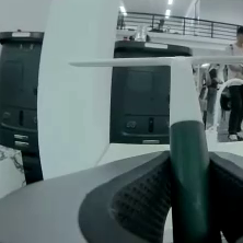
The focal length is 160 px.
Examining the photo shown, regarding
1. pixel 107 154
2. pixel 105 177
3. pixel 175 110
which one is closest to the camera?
pixel 105 177

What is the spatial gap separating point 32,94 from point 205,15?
5.971 meters

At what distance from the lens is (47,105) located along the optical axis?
610 millimetres

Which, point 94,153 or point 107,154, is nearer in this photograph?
point 94,153

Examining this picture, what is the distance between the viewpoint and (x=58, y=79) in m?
0.581

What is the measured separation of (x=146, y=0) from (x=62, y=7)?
5.862 m

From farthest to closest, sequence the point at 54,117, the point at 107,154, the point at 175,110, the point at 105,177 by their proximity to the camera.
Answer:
the point at 107,154, the point at 54,117, the point at 175,110, the point at 105,177

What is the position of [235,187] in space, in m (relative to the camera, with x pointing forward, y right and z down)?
(0.068, 0.051, 0.036)

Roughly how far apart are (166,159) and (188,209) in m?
0.031

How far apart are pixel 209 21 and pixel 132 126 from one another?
575.4cm

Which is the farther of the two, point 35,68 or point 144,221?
point 35,68

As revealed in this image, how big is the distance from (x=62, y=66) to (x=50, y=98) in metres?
0.120

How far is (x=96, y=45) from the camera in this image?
53.3 centimetres

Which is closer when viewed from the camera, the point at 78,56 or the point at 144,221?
the point at 144,221

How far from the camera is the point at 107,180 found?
0.083 m

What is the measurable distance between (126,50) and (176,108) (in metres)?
0.871

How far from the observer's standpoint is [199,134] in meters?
0.096

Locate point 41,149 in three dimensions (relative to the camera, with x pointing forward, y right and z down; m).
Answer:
(0.656, -0.297, 0.110)

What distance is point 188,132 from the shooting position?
0.098 metres

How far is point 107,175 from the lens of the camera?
87mm

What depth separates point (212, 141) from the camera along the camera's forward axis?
2.102ft

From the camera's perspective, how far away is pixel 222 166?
0.259 ft

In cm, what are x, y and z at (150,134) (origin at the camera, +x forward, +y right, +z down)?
(98.2, 16.3, 7.6)
